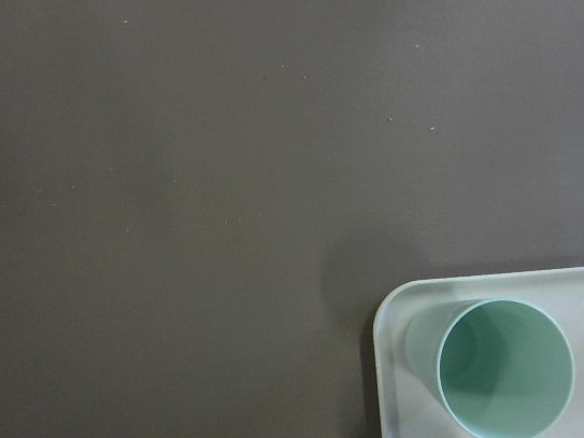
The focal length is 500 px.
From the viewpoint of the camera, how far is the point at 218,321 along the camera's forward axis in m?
0.327

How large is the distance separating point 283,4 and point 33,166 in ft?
0.651

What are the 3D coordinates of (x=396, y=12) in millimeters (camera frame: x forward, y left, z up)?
(358, -75, 149)

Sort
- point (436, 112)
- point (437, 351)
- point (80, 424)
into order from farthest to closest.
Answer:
point (436, 112), point (80, 424), point (437, 351)

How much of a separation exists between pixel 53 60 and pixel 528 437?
1.180ft

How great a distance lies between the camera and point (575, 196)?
1.190 ft

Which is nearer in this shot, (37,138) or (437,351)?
(437,351)

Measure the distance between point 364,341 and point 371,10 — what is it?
23.3cm

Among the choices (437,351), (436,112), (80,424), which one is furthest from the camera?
(436,112)

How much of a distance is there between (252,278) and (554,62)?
0.275 metres

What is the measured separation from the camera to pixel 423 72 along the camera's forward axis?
0.357m

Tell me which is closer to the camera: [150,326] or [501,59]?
[150,326]

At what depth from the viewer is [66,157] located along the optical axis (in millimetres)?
324

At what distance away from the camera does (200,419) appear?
1.052 ft

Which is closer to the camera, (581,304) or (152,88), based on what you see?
(152,88)

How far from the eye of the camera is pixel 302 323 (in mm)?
333

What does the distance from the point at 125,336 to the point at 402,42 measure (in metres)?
0.276

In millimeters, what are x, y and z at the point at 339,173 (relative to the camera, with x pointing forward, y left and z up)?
(344, -33, 31)

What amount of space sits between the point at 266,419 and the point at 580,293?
238 millimetres

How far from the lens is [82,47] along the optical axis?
33.1 centimetres

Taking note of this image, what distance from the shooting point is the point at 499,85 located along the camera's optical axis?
363 mm

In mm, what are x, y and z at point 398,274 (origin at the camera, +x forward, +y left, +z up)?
(343, -73, -38)

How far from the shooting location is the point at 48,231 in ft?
1.047
